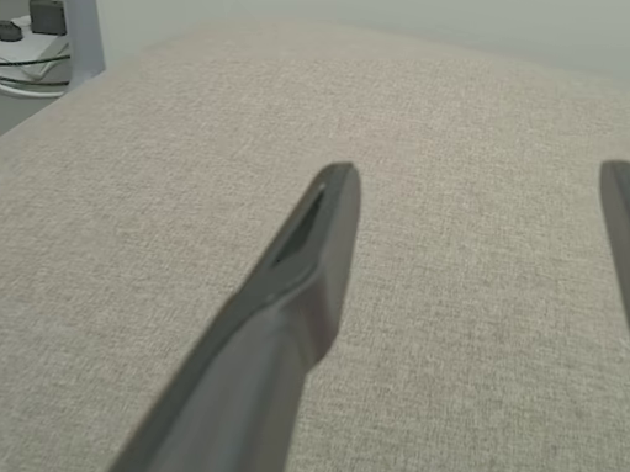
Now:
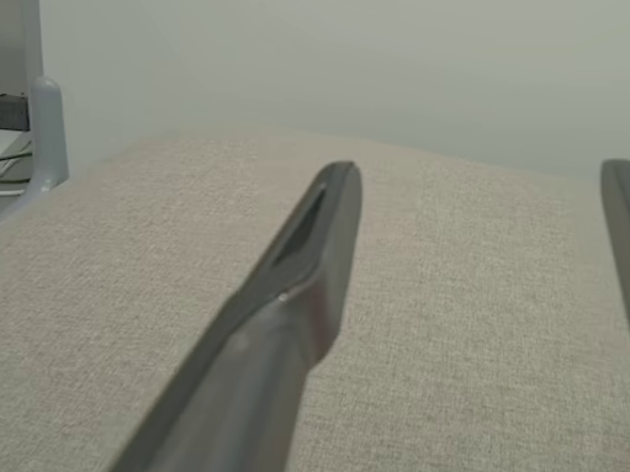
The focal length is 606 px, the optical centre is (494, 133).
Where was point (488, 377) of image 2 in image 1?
[540, 249]
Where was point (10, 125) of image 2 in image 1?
[45, 28]
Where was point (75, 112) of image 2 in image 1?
[110, 12]
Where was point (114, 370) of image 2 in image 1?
[177, 231]
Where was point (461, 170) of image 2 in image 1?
[502, 64]
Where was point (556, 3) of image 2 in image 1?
out of view
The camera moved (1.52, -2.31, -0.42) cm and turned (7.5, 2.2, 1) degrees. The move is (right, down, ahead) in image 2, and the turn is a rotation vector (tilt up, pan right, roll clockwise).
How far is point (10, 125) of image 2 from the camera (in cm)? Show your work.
Same point in image 1: (45, 28)
Lens distortion: too large to triangulate
Depth by eye ≈ 116.2 cm
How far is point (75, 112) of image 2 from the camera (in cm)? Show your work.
Same point in image 1: (110, 12)
Lens distortion: too large to triangulate
Depth by eye ≈ 84.2 cm
